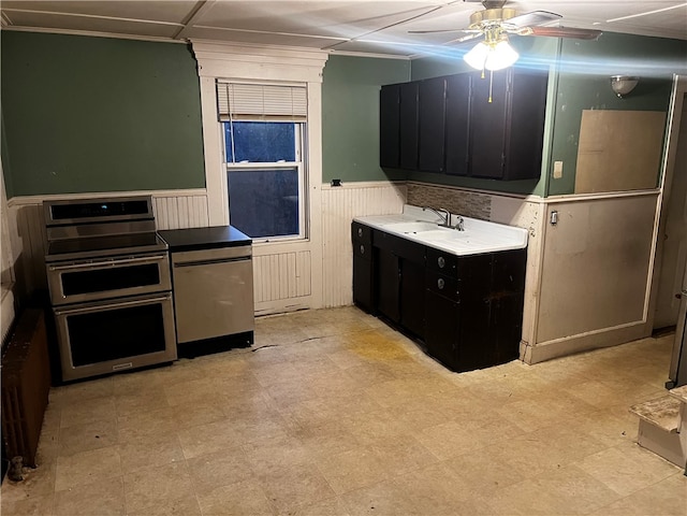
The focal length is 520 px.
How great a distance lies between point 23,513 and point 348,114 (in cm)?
374

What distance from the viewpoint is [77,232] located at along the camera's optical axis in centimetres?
370

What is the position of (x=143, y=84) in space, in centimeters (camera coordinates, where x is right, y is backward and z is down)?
(-152, -396, -132)

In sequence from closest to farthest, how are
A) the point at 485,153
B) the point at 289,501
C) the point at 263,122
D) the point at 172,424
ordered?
the point at 289,501 → the point at 172,424 → the point at 485,153 → the point at 263,122

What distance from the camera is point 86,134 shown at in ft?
12.6

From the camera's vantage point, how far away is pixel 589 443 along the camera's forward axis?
2.82 m

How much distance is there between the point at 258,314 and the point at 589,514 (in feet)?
10.3

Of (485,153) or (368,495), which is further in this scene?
(485,153)

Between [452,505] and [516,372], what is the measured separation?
1537 mm

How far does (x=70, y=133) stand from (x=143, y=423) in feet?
7.16

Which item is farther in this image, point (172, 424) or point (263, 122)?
point (263, 122)

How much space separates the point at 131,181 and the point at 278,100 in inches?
53.9

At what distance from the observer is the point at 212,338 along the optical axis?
12.8 feet

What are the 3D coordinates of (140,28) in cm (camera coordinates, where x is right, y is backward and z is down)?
(-140, -357, -158)

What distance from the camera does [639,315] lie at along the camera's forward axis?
4.20m

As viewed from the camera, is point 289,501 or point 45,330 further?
point 45,330

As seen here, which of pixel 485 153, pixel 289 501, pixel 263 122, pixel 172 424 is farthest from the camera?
pixel 263 122

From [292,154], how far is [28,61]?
208cm

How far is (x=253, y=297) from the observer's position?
4352 mm

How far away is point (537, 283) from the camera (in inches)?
144

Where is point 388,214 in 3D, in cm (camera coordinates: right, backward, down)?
(44, -508, -43)

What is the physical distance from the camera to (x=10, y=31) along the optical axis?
3.51 metres

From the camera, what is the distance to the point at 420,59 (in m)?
4.75
